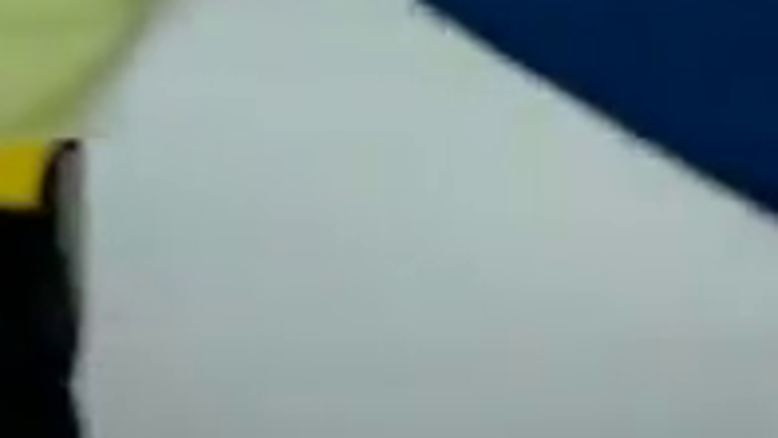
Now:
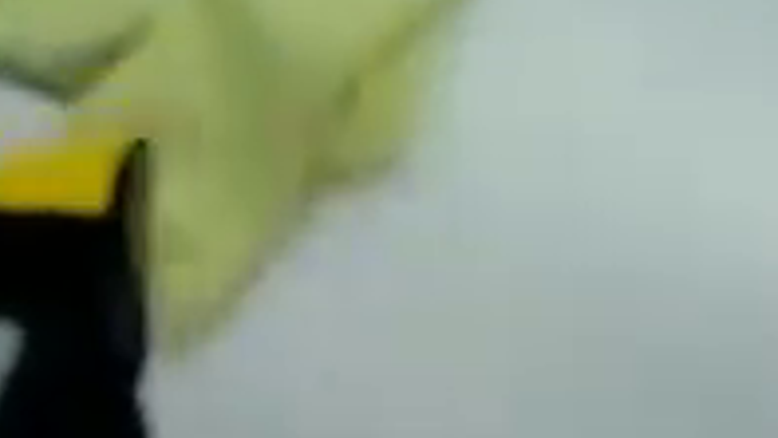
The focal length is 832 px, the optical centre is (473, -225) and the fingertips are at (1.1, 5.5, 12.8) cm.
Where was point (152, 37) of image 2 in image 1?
out of view
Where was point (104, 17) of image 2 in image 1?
out of view
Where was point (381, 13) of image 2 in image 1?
[28, 107]
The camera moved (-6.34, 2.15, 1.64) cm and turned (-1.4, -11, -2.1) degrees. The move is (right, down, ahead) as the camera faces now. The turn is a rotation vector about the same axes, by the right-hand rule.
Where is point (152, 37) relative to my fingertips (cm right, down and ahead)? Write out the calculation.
Match in image 1: out of view, so can't triangulate
Depth by eye ~ 21.4 cm
Right of the camera ~ -9.1 cm
Down from the camera ~ 7.4 cm
Offset = (right, down, depth) - fingertips = (-9.1, 7.4, 21.4) - (1.1, 5.5, 12.8) = (-10.2, 1.9, 8.6) cm
If I closed now, would that point be between the fingertips? no
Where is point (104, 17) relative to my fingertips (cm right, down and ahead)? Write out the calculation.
Match in image 1: out of view, so can't triangulate
Depth by eye ~ 22.6 cm
Right of the camera ~ -11.1 cm
Down from the camera ~ 7.3 cm
Offset = (right, down, depth) - fingertips = (-11.1, 7.3, 22.6) - (1.1, 5.5, 12.8) = (-12.2, 1.8, 9.8) cm
If I closed now, would that point be between the fingertips? no
